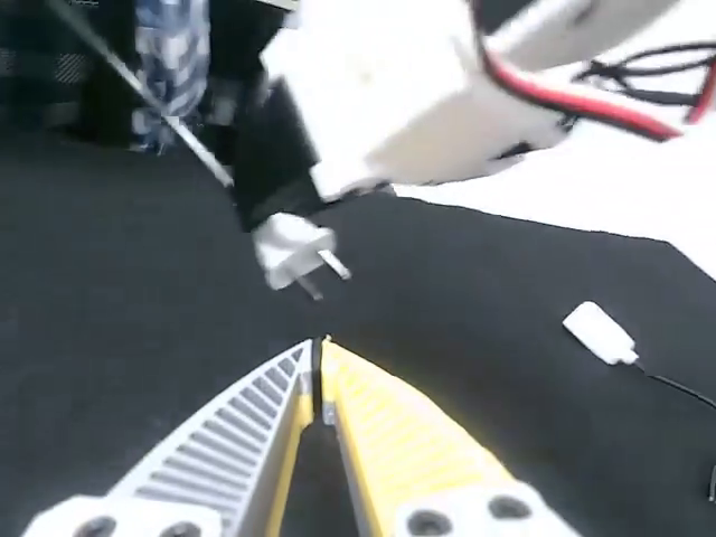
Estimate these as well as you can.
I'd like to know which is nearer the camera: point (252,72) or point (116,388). Point (116,388)
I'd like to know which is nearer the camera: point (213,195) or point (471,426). Point (471,426)
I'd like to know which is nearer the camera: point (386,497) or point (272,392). Point (386,497)
